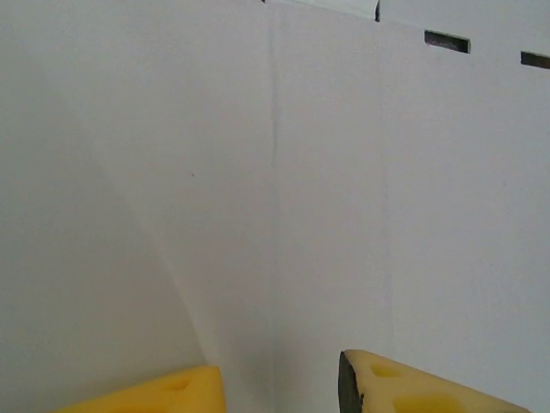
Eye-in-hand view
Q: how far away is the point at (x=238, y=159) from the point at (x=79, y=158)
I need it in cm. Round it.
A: Straight line: 3 centimeters.
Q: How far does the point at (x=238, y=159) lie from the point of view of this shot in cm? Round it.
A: Looks like 10 centimeters.
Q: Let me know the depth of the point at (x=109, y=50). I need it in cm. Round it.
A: Around 9 centimeters.
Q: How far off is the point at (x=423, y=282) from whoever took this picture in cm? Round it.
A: 12 centimeters from the camera.
